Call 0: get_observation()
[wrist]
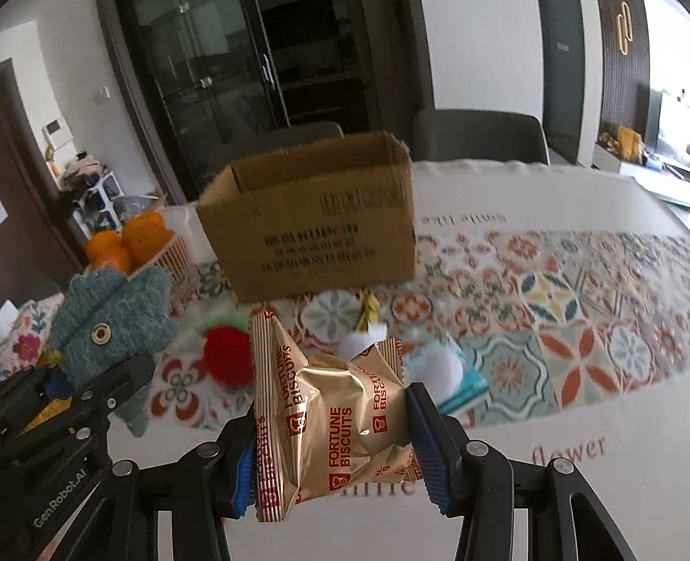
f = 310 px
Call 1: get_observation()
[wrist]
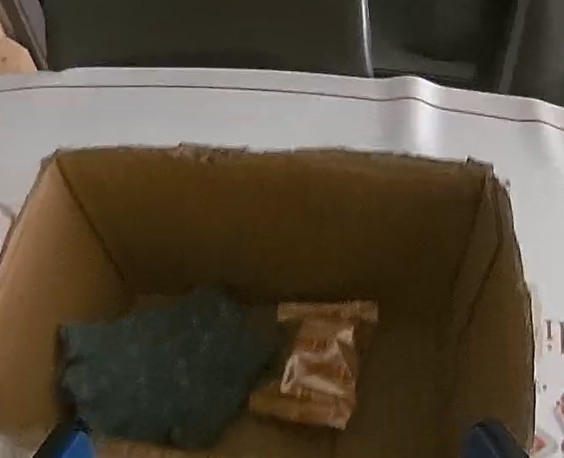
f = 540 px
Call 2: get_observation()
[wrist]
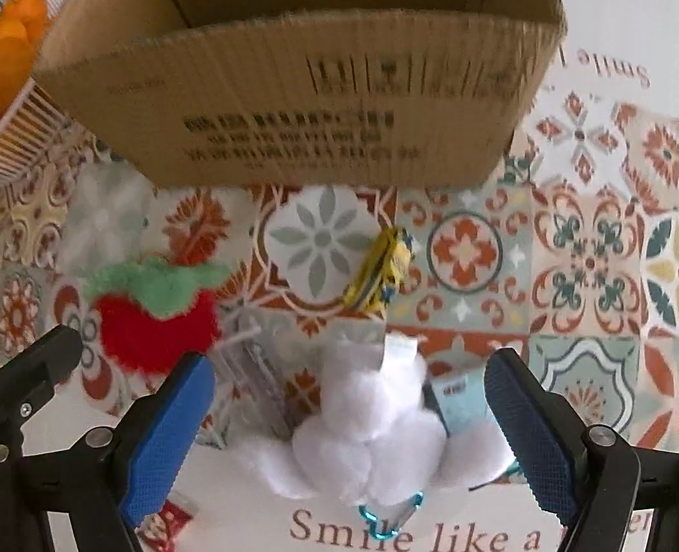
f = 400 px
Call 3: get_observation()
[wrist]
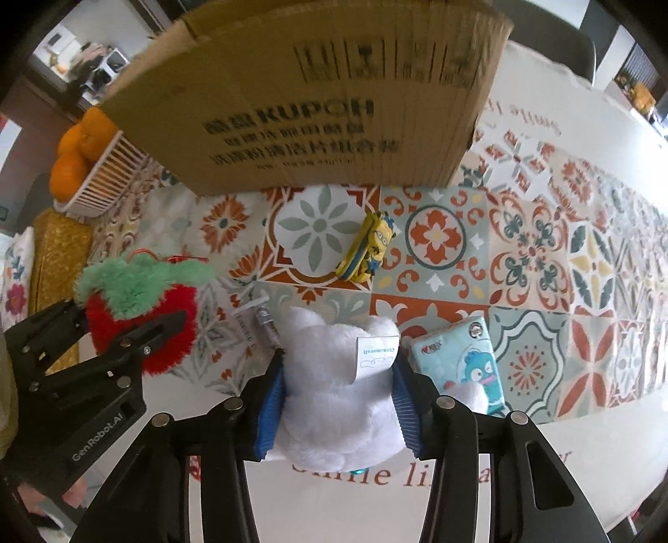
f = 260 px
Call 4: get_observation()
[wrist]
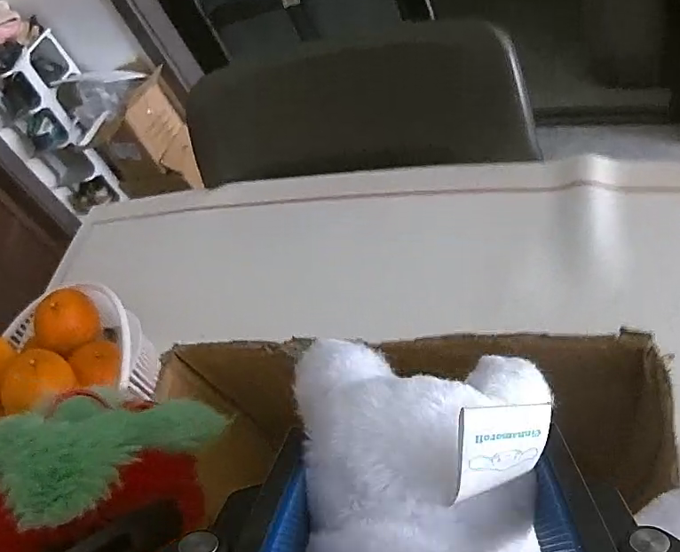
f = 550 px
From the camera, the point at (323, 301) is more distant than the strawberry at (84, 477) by 33.9cm.
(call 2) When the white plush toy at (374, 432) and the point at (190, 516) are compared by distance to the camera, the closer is the white plush toy at (374, 432).
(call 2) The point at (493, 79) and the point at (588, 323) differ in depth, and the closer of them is the point at (493, 79).
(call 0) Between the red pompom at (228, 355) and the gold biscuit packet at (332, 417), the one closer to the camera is the gold biscuit packet.
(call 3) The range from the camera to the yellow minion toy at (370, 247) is 17.0cm.
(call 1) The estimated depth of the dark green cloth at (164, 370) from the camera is 29.7cm.
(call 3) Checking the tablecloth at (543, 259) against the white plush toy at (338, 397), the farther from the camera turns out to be the tablecloth.
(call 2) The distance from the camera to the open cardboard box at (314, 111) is 16.5cm.
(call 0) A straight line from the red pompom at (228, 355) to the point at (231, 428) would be 20.7cm long.
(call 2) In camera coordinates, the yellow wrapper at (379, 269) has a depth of 22.8cm.
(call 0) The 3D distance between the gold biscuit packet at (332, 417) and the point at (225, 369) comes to 22.1cm.
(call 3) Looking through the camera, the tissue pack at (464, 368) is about 14.5cm away.
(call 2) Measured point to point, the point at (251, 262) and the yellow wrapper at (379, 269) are 8.8cm apart.
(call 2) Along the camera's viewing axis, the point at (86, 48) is 16.2cm out.
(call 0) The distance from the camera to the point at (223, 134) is 148.1cm.
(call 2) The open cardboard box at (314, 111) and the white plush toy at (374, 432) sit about 15.0cm from each other.
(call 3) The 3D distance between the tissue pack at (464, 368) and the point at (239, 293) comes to 17.9cm.
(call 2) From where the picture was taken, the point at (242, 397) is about 24.9cm away.
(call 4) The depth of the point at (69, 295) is 48.2cm.
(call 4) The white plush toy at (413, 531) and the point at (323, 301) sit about 37.0cm from each other.
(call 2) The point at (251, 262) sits 26.2cm from the camera.
